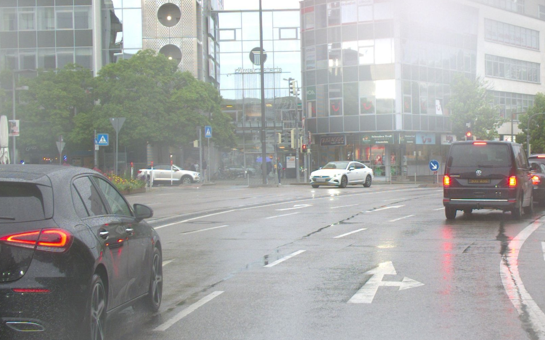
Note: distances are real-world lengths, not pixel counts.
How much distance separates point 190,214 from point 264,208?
10.5ft

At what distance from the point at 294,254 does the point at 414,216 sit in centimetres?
994

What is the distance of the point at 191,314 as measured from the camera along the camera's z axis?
10674mm

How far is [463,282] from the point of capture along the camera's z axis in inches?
520

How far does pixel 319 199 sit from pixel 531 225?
13.7m

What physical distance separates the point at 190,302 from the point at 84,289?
3789 mm

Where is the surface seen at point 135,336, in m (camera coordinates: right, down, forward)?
(-1.08, 1.31, 9.13)

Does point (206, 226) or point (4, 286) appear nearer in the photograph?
point (4, 286)

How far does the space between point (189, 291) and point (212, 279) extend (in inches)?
41.8

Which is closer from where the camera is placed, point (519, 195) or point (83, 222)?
point (83, 222)

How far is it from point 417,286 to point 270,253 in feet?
16.1

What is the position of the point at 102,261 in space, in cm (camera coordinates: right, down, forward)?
(-119, 64, 808)

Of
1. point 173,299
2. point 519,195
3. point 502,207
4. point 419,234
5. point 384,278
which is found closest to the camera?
point 173,299

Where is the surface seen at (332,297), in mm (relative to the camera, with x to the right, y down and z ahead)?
(617, 1308, 11852)

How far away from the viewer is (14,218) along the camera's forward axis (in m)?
7.60

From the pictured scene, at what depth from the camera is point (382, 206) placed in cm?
3098

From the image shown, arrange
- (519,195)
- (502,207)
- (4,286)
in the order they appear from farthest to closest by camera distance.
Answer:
(502,207) → (519,195) → (4,286)

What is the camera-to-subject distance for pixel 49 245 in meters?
7.64

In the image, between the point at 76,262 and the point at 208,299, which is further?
the point at 208,299

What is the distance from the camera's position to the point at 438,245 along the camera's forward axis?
18.3 metres

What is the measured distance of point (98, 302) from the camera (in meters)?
7.51

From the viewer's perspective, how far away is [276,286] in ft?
42.0

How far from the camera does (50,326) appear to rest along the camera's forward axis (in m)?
7.44
